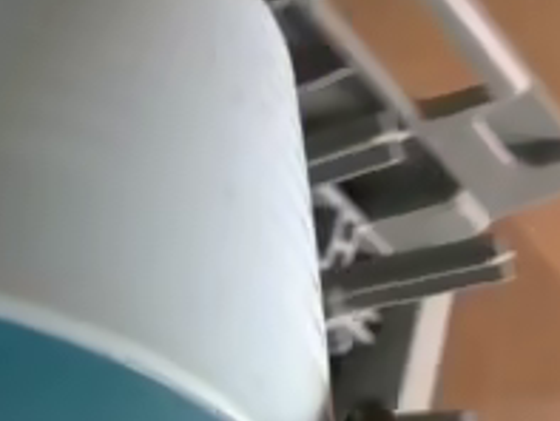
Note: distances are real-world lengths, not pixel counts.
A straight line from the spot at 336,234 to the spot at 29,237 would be 25.0cm long.
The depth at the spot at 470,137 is 29.2cm.
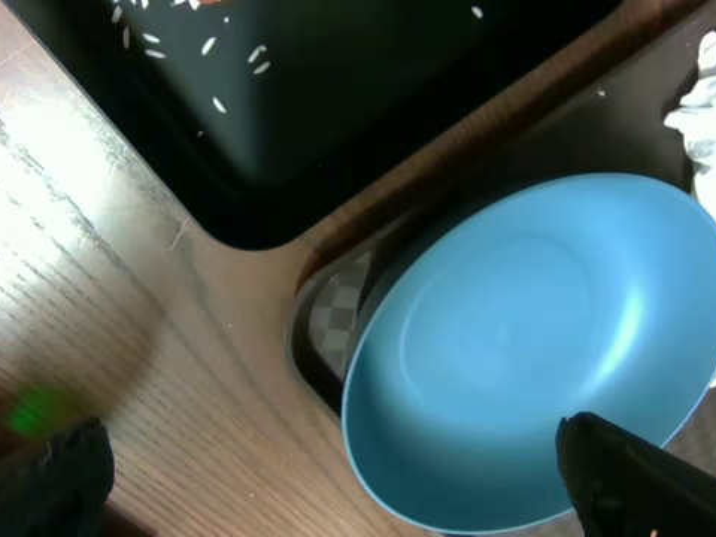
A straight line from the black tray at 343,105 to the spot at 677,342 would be 21.6cm long.
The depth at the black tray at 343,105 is 20.4cm.
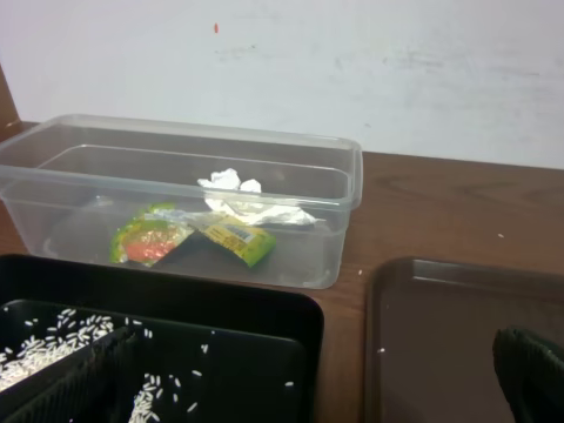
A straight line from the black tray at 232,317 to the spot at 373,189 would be 28.1cm long.
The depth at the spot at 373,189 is 50.0cm.
